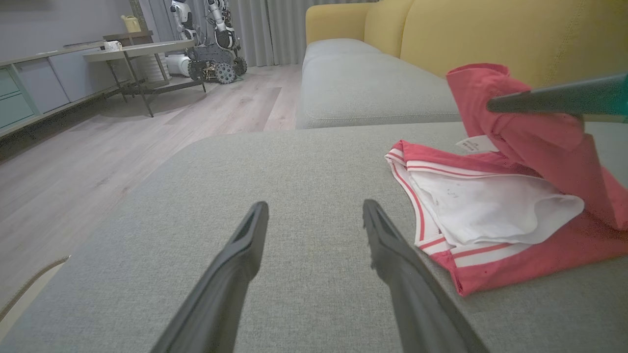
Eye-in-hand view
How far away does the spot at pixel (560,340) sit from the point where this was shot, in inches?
I'd say 6.4 inches.
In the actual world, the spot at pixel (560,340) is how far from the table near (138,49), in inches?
Estimated: 87.9 inches.
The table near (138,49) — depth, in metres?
It's roughly 1.576 metres from the lens.
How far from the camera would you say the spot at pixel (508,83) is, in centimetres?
That's 18.7 centimetres.
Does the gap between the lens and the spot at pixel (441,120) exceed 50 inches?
No
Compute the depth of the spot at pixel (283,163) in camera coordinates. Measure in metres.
The camera is 0.361 metres from the spot at pixel (283,163).
